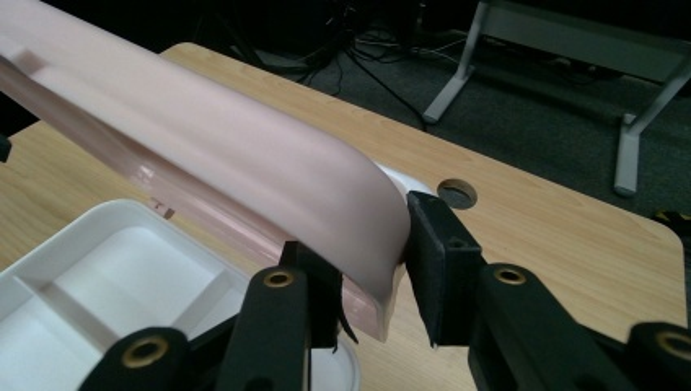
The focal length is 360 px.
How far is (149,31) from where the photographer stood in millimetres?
1162

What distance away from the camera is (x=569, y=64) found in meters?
1.744

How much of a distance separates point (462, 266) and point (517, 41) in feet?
5.611

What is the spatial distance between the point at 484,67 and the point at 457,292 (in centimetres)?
198.5

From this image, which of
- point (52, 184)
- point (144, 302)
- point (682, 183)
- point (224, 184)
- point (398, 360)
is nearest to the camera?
point (224, 184)

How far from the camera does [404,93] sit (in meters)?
1.614

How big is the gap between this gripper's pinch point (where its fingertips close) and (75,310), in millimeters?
222

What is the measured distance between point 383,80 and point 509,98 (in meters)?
0.593

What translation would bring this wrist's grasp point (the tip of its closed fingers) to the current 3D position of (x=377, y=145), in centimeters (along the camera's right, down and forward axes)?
(3.6, -7.4, 37.6)

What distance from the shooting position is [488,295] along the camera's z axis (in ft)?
0.216

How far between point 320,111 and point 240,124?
467 millimetres

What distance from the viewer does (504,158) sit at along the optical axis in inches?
55.24

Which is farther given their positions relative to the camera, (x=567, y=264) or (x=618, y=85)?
(x=618, y=85)

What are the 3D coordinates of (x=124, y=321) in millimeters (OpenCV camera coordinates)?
(-139, 80, 222)

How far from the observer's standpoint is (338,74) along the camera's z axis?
5.579ft

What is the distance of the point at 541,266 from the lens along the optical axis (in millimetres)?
381

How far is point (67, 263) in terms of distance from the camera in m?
0.238

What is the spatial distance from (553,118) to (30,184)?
177.5 cm

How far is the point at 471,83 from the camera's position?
171.6 centimetres

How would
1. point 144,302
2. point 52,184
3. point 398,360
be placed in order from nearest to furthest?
point 144,302 < point 398,360 < point 52,184

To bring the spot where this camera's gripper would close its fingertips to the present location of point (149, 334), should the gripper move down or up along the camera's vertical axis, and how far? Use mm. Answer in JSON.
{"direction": "down", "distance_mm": 16}

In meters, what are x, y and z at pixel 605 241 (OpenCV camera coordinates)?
(0.299, 0.054, 0.403)

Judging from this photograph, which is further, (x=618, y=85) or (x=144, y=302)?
(x=618, y=85)

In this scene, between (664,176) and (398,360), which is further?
(664,176)

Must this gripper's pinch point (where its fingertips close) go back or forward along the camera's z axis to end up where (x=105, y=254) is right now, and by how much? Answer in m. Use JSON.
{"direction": "forward", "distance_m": 0.134}

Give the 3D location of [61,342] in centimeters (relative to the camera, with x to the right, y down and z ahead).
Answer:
(-17.1, 8.9, 21.2)

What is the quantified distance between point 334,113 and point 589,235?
0.364 meters
